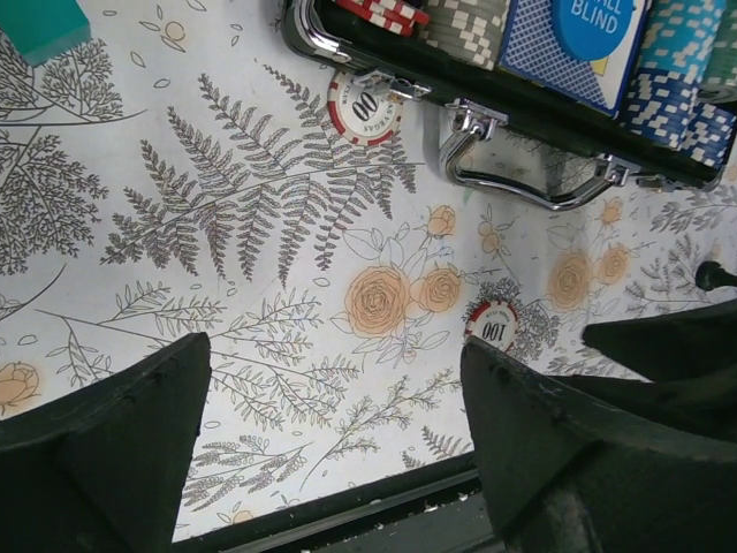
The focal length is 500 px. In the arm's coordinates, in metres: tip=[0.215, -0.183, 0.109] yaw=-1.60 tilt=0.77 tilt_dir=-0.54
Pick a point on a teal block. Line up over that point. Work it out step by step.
Teal block: pixel (43, 23)
Going straight down, the gripper lands at: (244, 279)
Gap right in the picture ~ -0.071 m
Gap up in the picture ~ 0.099 m
Picture right, in the arm's axes = (cos(yaw), sin(yaw)) = (cos(-1.60), sin(-1.60)) = (-0.029, -1.000)
Picture up, in the arm's axes = (-sin(yaw), cos(yaw)) = (1.000, -0.029)
Move = gap right * picture right + gap up * picture up = -0.071 * (-0.029, -1.000) + 0.099 * (1.000, -0.029) = (0.101, 0.068) m
Goal = tip + move = (0.215, -0.183) + (0.101, 0.068) = (0.316, -0.115) m
Length of the move = sqrt(0.101**2 + 0.068**2) = 0.122 m
Lined up already (within 0.02 m)? 0.122 >= 0.02, so no
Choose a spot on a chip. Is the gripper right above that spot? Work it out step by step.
Chip: pixel (365, 114)
Going straight down, the gripper lands at: (244, 279)
Gap right in the picture ~ 0.062 m
Gap up in the picture ~ 0.078 m
Picture right, in the arm's axes = (cos(yaw), sin(yaw)) = (cos(-1.60), sin(-1.60)) = (-0.029, -1.000)
Picture up, in the arm's axes = (-sin(yaw), cos(yaw)) = (1.000, -0.029)
Move = gap right * picture right + gap up * picture up = 0.062 * (-0.029, -1.000) + 0.078 * (1.000, -0.029) = (0.076, -0.064) m
Goal = tip + move = (0.215, -0.183) + (0.076, -0.064) = (0.291, -0.247) m
Length of the move = sqrt(0.076**2 + (-0.064)**2) = 0.099 m
Lined up (within 0.02 m)? 0.099 >= 0.02, so no
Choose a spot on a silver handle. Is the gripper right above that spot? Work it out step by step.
Silver handle: pixel (477, 121)
Going straight down, the gripper lands at: (244, 279)
Gap right in the picture ~ 0.105 m
Gap up in the picture ~ 0.074 m
Picture right, in the arm's axes = (cos(yaw), sin(yaw)) = (cos(-1.60), sin(-1.60)) = (-0.029, -1.000)
Picture up, in the arm's axes = (-sin(yaw), cos(yaw)) = (1.000, -0.029)
Move = gap right * picture right + gap up * picture up = 0.105 * (-0.029, -1.000) + 0.074 * (1.000, -0.029) = (0.071, -0.107) m
Goal = tip + move = (0.215, -0.183) + (0.071, -0.107) = (0.286, -0.290) m
Length of the move = sqrt(0.071**2 + (-0.107)**2) = 0.128 m
Lined up (within 0.02 m)? 0.128 >= 0.02, so no
